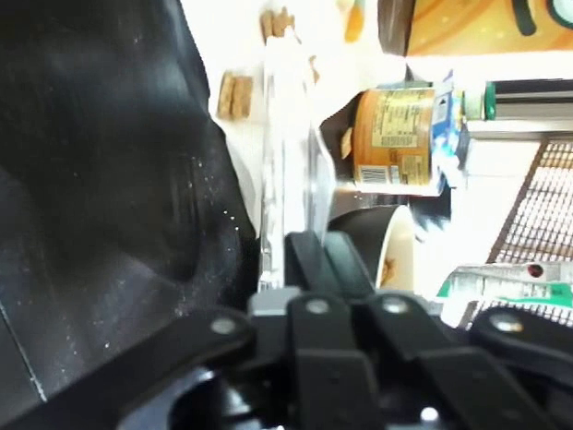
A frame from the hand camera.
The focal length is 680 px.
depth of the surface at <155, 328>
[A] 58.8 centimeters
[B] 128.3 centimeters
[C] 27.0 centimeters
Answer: [C] 27.0 centimeters
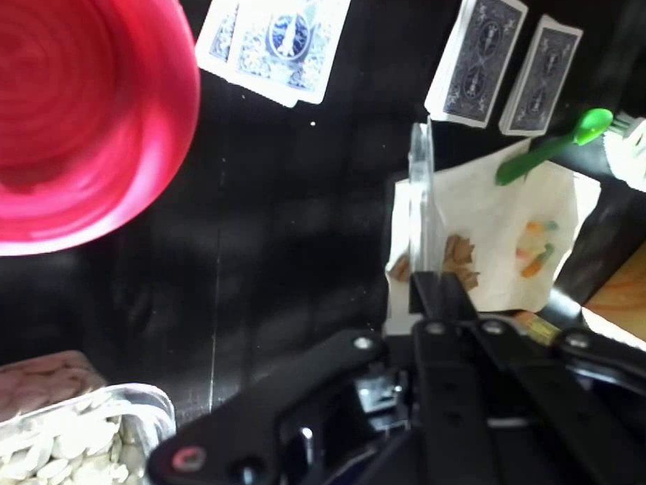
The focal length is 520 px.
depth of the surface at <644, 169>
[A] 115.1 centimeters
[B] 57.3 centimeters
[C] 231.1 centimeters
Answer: [B] 57.3 centimeters
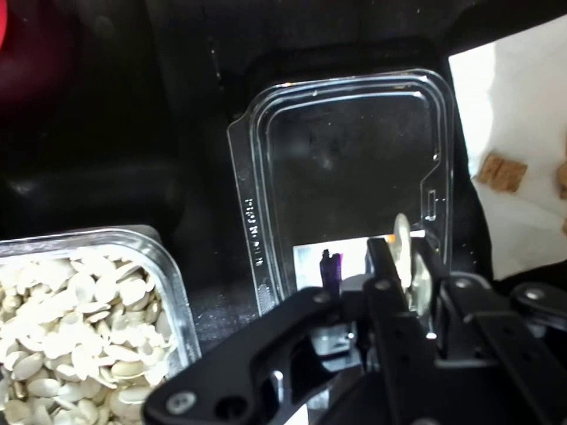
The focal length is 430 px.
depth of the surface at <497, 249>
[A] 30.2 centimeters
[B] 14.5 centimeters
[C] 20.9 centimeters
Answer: [A] 30.2 centimeters
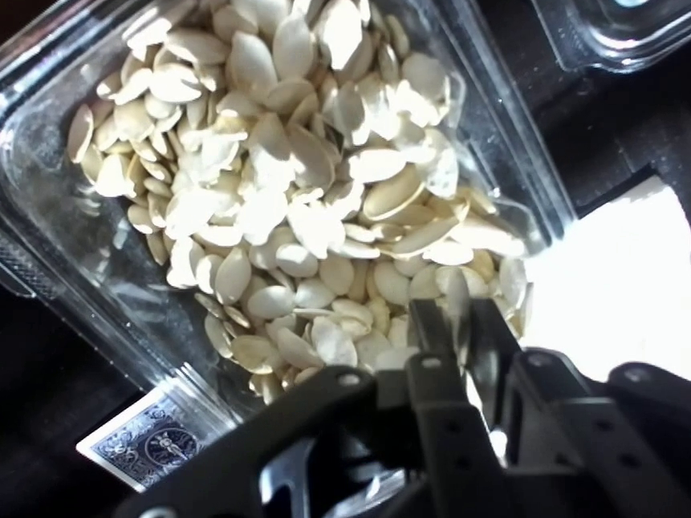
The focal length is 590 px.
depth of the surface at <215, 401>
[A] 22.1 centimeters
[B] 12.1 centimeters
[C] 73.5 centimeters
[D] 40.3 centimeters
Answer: [A] 22.1 centimeters
